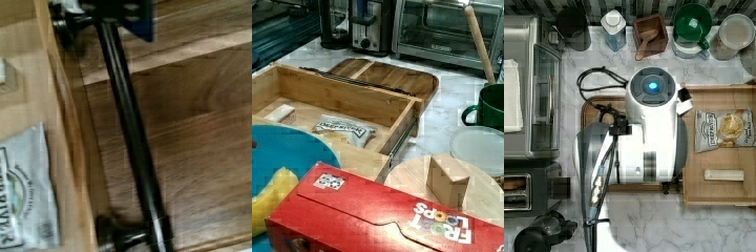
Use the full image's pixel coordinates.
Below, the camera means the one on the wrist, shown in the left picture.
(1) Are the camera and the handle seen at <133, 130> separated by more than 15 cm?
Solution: Yep
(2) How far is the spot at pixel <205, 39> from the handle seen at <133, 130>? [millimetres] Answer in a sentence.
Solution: The estimated distance from the handle seen at <133, 130> to the spot at pixel <205, 39> is 166 mm.
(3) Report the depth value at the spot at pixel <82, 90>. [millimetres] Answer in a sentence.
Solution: The distance from the camera to the spot at pixel <82, 90> is 373 mm.
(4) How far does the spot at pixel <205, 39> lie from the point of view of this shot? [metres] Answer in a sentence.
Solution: The range from the camera to the spot at pixel <205, 39> is 0.392 m.
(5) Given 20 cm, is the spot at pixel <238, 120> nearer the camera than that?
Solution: Nope
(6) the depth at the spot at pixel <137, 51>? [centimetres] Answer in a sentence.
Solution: Along the camera's viewing axis, the spot at pixel <137, 51> is 40.2 cm out.
